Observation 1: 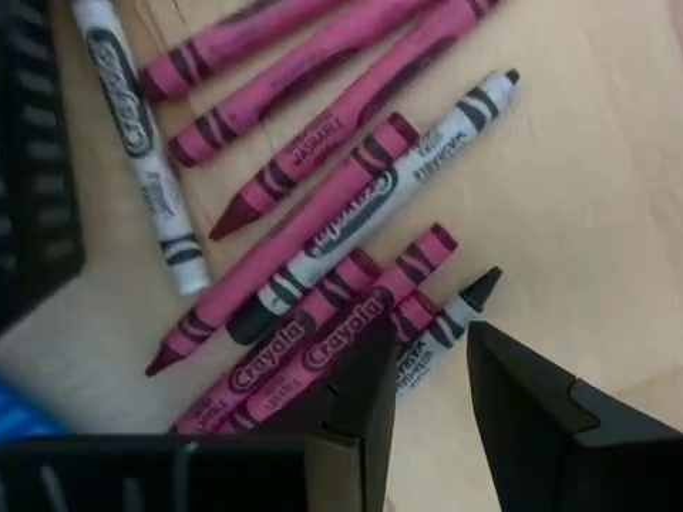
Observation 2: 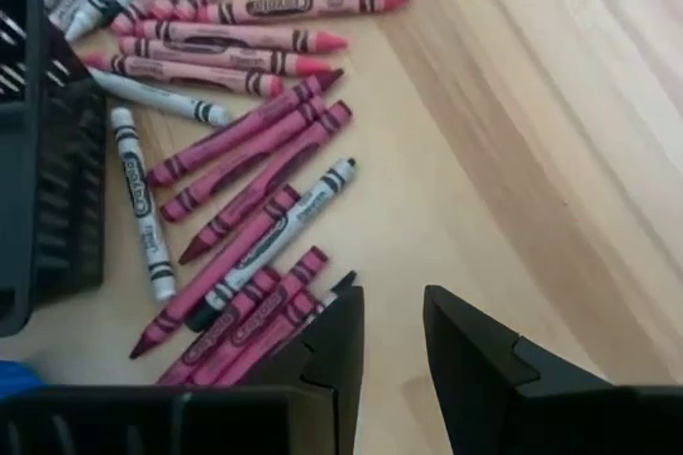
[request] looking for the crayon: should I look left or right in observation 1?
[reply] left
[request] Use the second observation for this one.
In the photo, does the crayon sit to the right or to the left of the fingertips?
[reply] left
